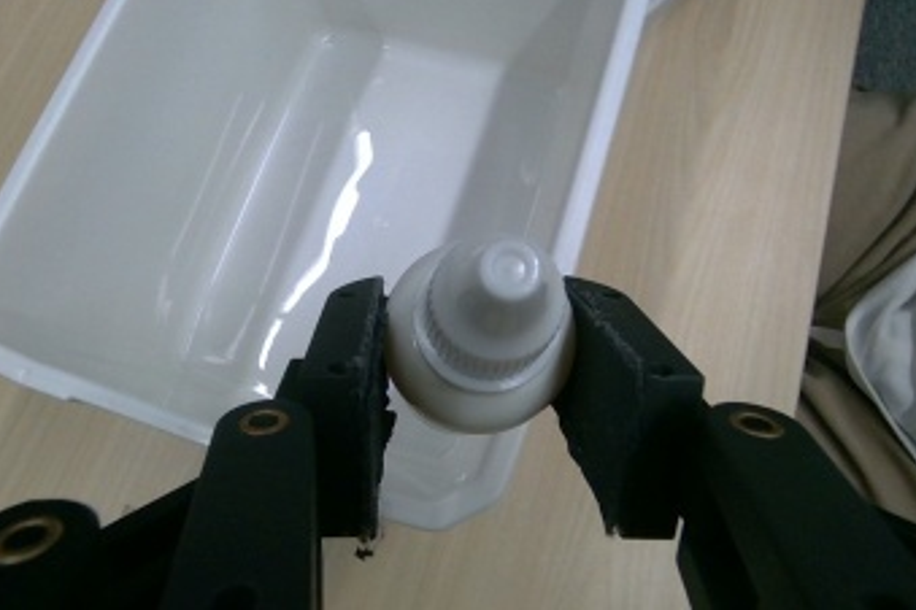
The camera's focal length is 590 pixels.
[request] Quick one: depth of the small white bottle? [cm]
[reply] 8.2 centimeters.
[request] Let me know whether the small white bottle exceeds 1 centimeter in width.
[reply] Yes.
